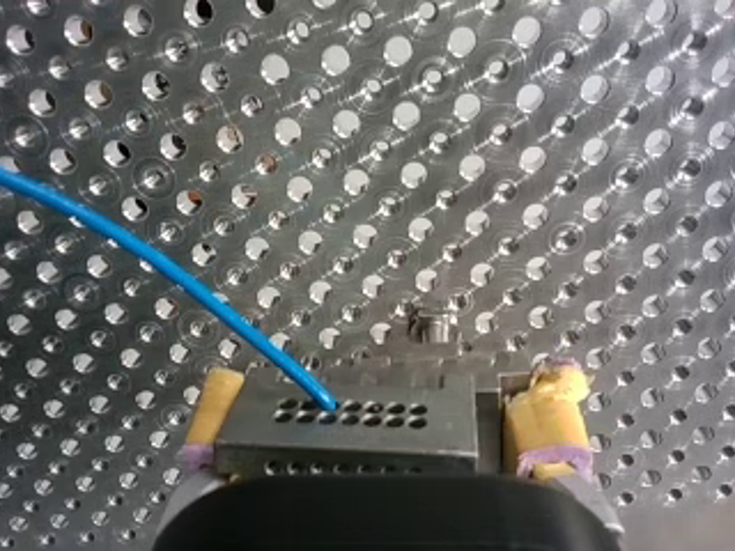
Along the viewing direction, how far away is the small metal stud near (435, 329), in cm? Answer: 25.9 centimeters.
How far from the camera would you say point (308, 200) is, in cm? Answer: 24.6 centimeters.
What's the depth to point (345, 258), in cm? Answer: 25.4 centimeters.
